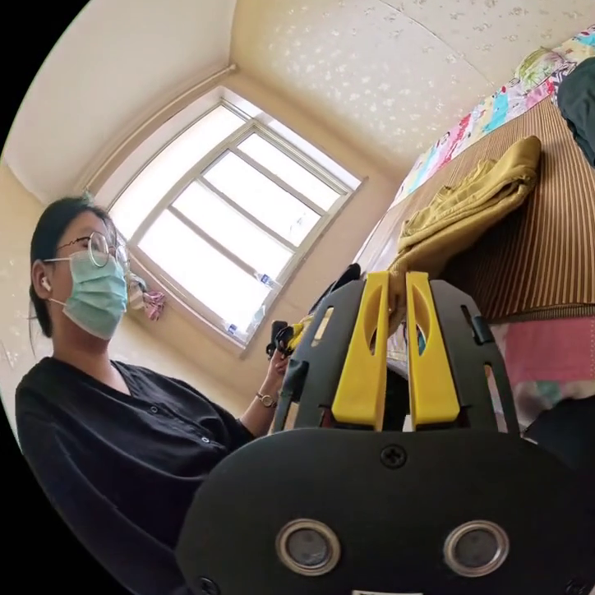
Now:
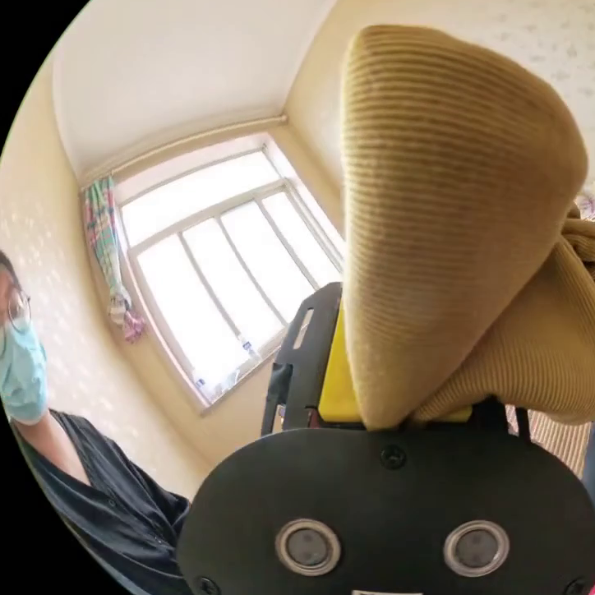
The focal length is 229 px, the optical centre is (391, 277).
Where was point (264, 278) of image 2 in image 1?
[261, 215]
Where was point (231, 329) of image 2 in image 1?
[246, 272]
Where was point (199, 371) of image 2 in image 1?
[227, 319]
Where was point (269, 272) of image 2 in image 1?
[265, 208]
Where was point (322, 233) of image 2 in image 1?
[305, 157]
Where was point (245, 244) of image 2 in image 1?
[234, 191]
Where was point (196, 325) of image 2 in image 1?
[212, 280]
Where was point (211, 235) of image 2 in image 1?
[199, 196]
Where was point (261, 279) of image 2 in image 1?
[259, 216]
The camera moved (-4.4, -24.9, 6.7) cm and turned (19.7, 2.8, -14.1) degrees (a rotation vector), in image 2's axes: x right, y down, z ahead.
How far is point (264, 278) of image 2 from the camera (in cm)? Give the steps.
Same point in image 1: (261, 215)
Lens distortion: too large to triangulate
Estimated depth ≈ 229.9 cm
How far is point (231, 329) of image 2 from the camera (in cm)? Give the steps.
Same point in image 1: (246, 272)
Lens distortion: too large to triangulate
Estimated depth ≈ 191.2 cm
